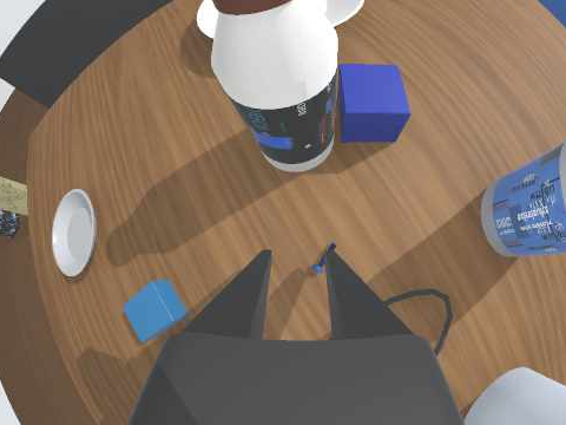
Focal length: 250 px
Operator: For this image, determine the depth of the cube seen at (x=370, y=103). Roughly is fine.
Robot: 12 centimeters.
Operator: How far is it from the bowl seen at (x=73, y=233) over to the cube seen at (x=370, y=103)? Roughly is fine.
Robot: 28 centimeters.
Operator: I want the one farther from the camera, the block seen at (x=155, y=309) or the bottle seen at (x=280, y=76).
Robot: The block.
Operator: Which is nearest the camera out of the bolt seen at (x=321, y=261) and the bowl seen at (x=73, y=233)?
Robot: The bolt.
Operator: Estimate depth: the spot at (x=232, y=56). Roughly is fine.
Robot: 7 centimeters.
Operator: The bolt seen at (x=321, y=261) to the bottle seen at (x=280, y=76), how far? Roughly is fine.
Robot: 11 centimeters.
